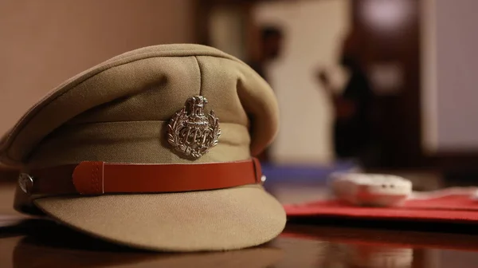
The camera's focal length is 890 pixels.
Hey, how wide's the metal emblem badge seen at (193, 129)? I need it in centimetres.
=> I'd put it at 4.2cm.
Need to know how long the cap visor is before moving on. I need it in centimetres.
=> I make the cap visor about 18.4cm.
Planning a pinch grasp: is the red leather cap strap narrower than the 5cm finger gap? (Y/N)
=> Y
Measure how far the metal emblem badge seen at (193, 129) and the cap visor seen at (174, 219) are from each other. I need it in centimetres.
=> approx 8.2cm
